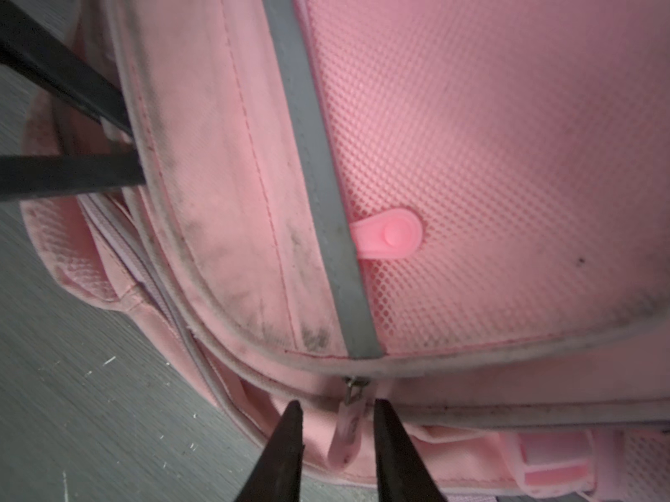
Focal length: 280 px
Looking at this photo, what's the depth of point [183, 165]?
About 90 mm.

How far would I have to move to get from point [263, 26] to point [382, 38] in a straight line?
Estimated: 32 mm.

What's the difference between how far point [43, 360] is and how far point [385, 416] is from the camera?
My estimate is 122 mm.

camera to point [211, 238] distance pls
Maybe 90 mm.

